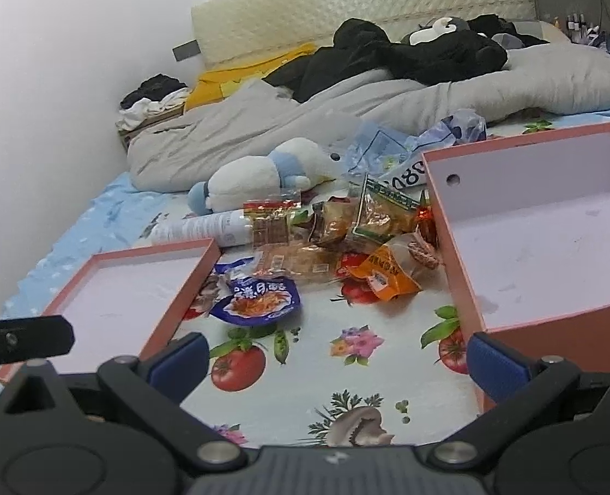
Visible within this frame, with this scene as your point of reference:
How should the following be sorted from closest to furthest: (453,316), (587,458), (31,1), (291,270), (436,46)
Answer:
(587,458) → (453,316) → (291,270) → (436,46) → (31,1)

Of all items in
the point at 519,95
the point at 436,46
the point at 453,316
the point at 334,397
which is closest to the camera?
the point at 334,397

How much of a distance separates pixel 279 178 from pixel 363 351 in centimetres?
39.0

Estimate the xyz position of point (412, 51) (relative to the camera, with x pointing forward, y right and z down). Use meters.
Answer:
(0.999, 0.288, -0.542)

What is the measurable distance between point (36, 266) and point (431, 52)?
47.32 inches

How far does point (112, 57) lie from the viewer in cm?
193.7

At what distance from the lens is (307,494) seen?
0.048 m

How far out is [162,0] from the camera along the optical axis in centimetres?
194.4

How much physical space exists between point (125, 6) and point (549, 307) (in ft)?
8.501

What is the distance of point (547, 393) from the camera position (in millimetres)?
69

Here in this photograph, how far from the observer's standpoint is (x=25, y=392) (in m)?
0.070

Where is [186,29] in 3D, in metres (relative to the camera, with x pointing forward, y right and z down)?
(2.034, -0.705, -1.250)

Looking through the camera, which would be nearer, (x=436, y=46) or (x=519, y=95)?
(x=519, y=95)

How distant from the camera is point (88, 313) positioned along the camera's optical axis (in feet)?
2.105

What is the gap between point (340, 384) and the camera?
390 millimetres

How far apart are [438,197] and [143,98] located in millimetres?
1960

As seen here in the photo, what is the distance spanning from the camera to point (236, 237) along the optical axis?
659 millimetres

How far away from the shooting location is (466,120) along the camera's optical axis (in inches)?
25.62

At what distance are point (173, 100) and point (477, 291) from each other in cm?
197.7

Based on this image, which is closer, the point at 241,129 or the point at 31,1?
the point at 241,129

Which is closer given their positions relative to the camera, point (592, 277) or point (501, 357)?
point (501, 357)

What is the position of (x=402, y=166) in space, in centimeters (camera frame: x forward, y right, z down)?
(63.9, 15.7, -13.2)

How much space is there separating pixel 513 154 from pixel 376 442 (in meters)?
0.414
